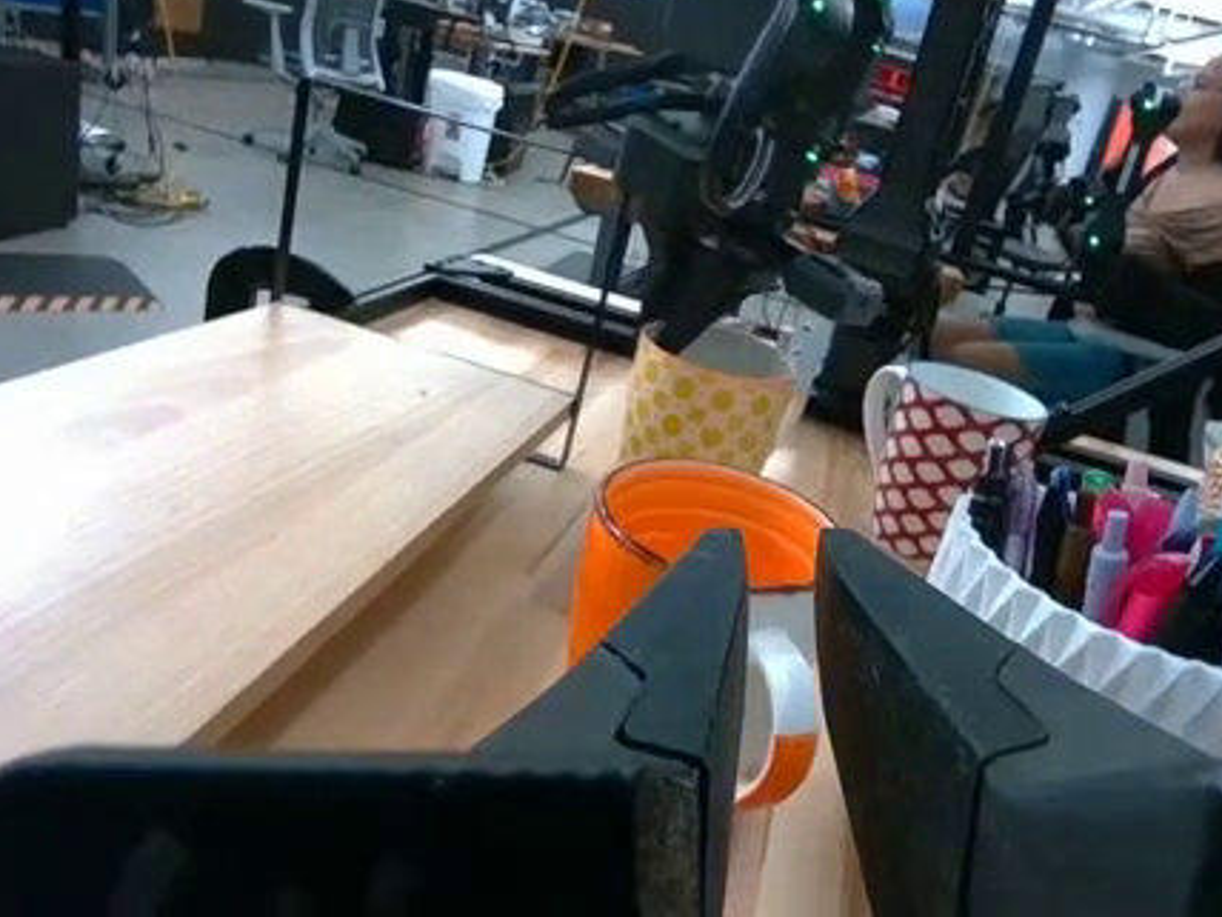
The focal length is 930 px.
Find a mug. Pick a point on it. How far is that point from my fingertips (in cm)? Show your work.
Where the fingertips would meet: pixel (791, 572), depth ≈ 11.0 cm
Mug: pixel (709, 401), depth ≈ 49.1 cm
Forward = object depth - fingertip depth = 49.1 - 11.0 = 38.1 cm
Right of the fingertips ≈ -0.8 cm
Down from the fingertips ≈ -2.4 cm
Distance = √(forward² + right² + down²) = √(38.1² + (-0.8)² + (-2.4)²) = 38.2 cm
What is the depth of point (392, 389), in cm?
48.8
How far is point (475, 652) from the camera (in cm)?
37.9
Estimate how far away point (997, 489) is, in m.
0.32
